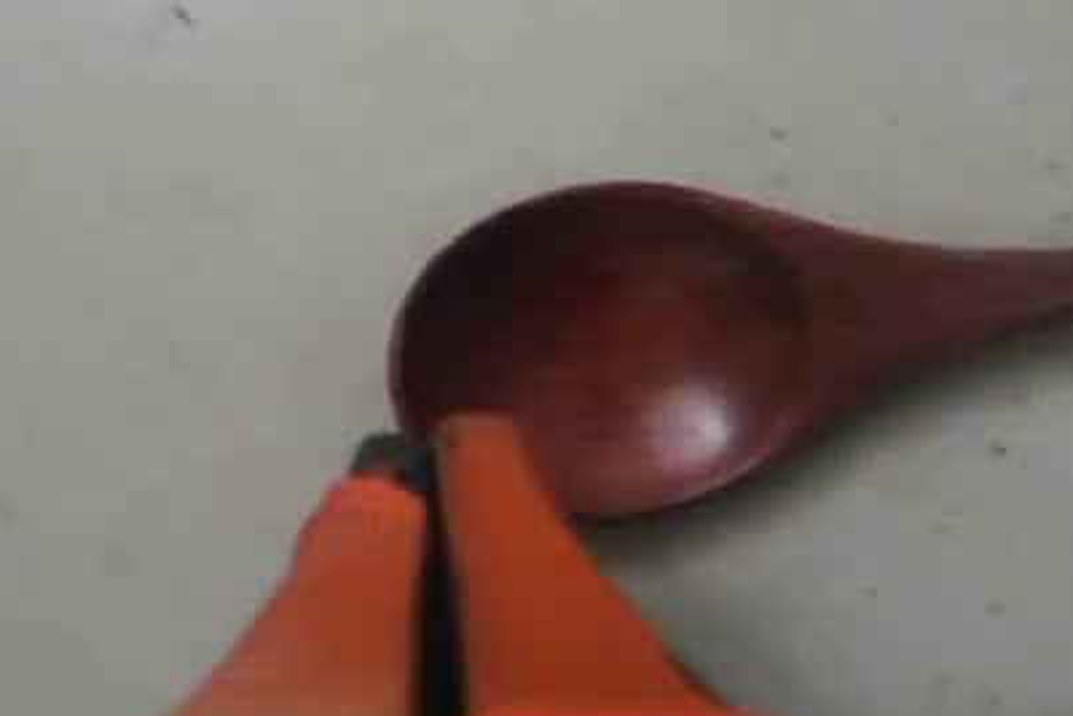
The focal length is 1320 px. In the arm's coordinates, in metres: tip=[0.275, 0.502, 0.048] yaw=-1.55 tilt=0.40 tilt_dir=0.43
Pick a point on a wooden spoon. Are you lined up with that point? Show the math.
Wooden spoon: at (645, 333)
Going straight down, the gripper lands at: (494, 441)
Offset right in the picture ≈ 0.018 m
Offset up in the picture ≈ 0.016 m
Picture right, in the arm's axes = (cos(yaw), sin(yaw)) = (cos(-1.55), sin(-1.55)) = (0.021, -1.000)
Picture up, in the arm's axes = (-sin(yaw), cos(yaw)) = (1.000, 0.021)
Move = offset right × picture right + offset up × picture up = 0.018 × (0.021, -1.000) + 0.016 × (1.000, 0.021) = (0.016, -0.018) m
Goal = tip + move = (0.275, 0.502) + (0.016, -0.018) = (0.291, 0.484) m
Length of the move = √(0.016² + (-0.018)²) = 0.024 m
Lined up (within 0.02 m)? 0.024 ≥ 0.02, so no
